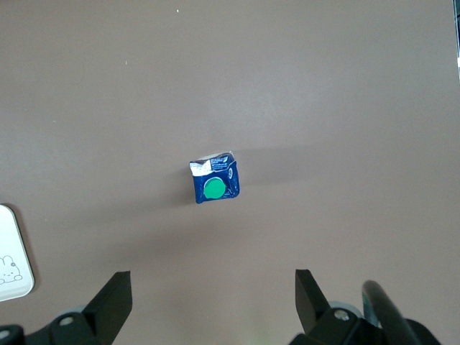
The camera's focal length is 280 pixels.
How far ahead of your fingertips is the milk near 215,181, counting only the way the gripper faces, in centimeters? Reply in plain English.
Along the tool axis, the milk near 215,181 sits beyond the tool tip by 27.2cm.
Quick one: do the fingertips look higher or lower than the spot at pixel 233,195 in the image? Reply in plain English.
The fingertips are lower in the image.
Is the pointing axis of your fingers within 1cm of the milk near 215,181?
no
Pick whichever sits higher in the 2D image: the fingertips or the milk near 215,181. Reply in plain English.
In the 2D image, the milk near 215,181 appears higher than the fingertips.
